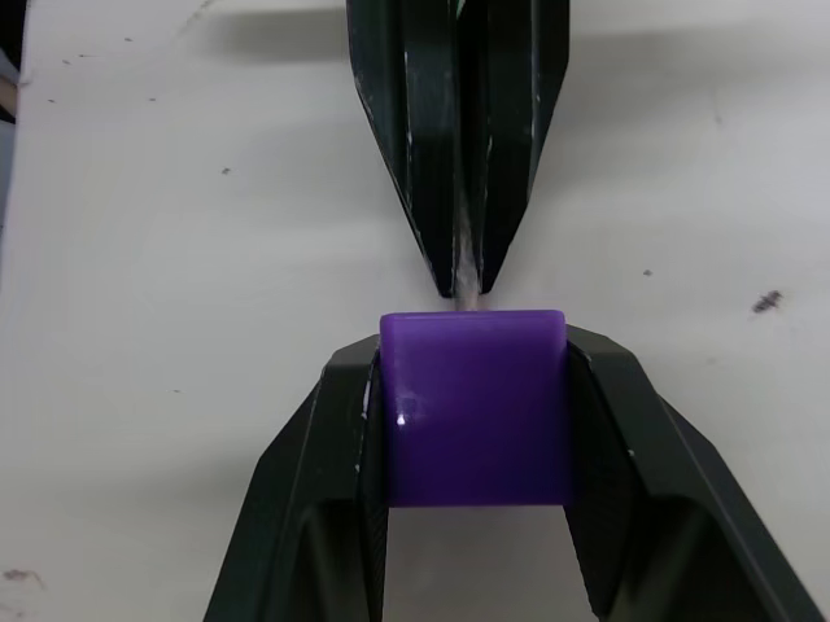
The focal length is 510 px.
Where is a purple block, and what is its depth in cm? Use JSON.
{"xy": [475, 407], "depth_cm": 7.7}
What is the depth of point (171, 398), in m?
0.101
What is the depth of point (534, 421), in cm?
7.6
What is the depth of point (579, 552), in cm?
7.4
